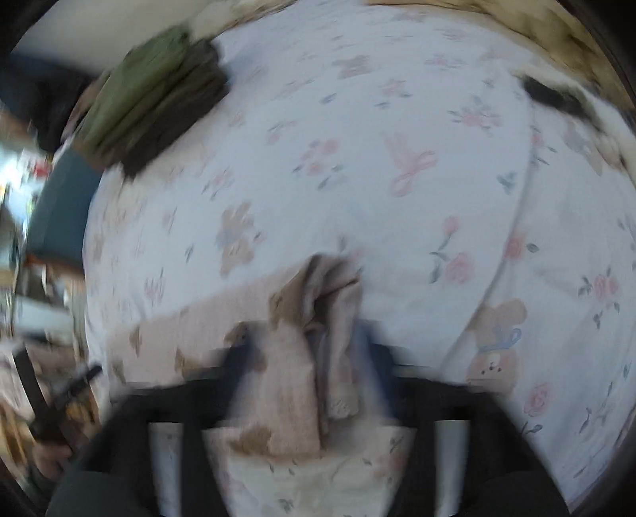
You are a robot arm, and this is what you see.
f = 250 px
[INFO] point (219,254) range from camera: 23.6 centimetres.
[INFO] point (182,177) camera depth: 31.3 centimetres.
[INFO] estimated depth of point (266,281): 20.0 centimetres.
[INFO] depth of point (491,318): 12.2 centimetres.
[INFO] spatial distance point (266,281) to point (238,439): 14.3 centimetres.
